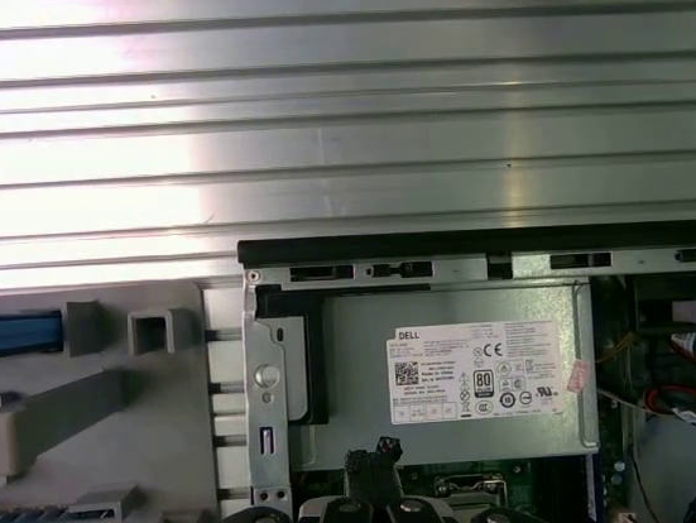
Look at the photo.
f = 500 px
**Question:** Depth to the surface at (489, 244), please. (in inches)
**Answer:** 8.3

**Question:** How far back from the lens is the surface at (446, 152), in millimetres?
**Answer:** 386

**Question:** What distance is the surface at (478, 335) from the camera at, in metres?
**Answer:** 0.220

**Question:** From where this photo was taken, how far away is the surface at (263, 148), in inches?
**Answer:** 15.0

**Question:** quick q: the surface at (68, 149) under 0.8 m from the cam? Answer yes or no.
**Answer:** Yes.

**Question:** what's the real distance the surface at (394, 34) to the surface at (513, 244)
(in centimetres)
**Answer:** 24.6

